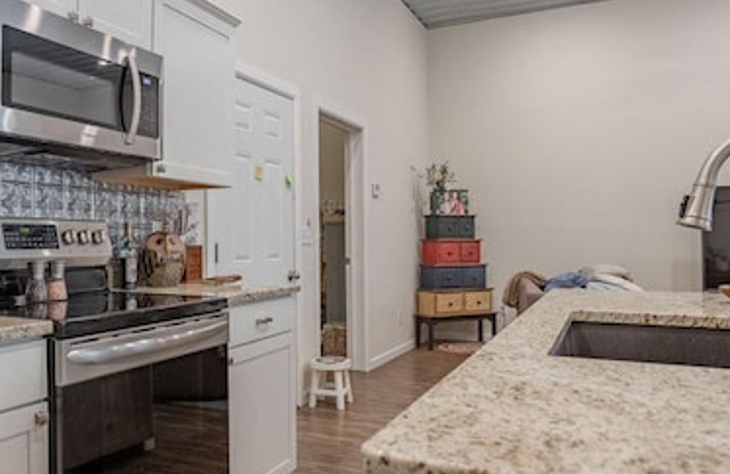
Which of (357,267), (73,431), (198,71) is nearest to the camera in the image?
(73,431)

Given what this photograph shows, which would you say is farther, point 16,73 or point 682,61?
point 682,61

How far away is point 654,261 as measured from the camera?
6.42 meters

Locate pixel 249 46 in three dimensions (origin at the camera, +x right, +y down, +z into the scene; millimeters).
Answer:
(-674, -1099, 3624)

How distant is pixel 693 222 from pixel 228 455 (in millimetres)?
1682

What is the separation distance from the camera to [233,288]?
8.33 feet

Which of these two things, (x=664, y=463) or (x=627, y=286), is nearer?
(x=664, y=463)

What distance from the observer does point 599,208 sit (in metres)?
6.60

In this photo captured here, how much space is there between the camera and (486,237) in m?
7.00

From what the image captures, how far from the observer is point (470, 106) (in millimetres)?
7026

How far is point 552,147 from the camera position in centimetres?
675

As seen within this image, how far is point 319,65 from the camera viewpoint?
455cm

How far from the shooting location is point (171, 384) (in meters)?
1.89

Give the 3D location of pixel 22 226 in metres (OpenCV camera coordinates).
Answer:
(-1.15, -0.04, 2.01)

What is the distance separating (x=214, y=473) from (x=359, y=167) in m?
3.51

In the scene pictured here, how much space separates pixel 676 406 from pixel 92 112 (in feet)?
6.15

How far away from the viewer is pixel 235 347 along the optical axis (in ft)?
7.65

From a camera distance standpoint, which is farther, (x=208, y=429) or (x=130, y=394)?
(x=208, y=429)

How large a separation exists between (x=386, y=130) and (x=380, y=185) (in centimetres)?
55

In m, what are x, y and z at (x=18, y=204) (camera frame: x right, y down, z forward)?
(-1.22, -0.11, 2.11)

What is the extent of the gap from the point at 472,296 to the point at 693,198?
5331mm

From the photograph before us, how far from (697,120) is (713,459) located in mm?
6498

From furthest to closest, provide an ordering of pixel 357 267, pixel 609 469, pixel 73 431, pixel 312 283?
pixel 357 267
pixel 312 283
pixel 73 431
pixel 609 469
